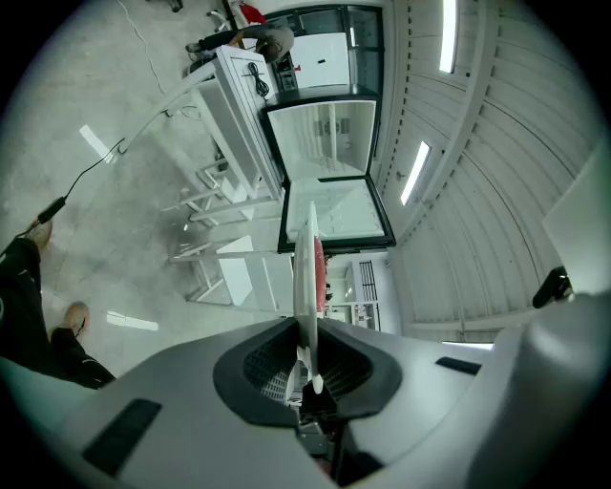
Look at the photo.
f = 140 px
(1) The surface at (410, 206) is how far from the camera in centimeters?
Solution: 264 centimetres
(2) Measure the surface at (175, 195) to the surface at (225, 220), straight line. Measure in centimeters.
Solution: 52 centimetres
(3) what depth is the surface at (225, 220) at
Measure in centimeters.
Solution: 129 centimetres
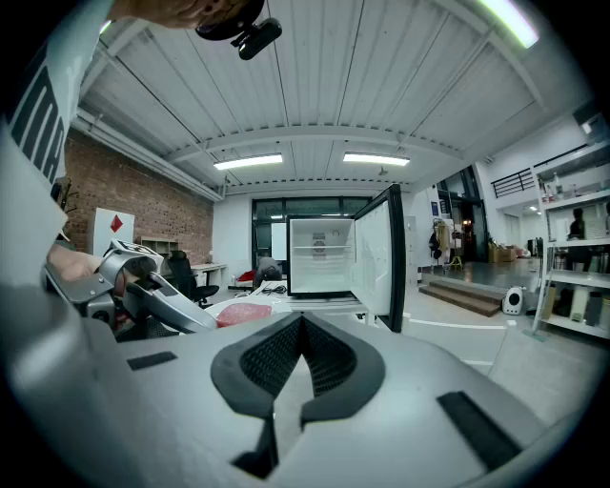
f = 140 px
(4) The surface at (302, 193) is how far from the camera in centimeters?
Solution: 398 centimetres
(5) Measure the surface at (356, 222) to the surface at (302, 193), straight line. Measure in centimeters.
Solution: 348 centimetres
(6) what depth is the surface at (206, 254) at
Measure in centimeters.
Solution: 349 centimetres
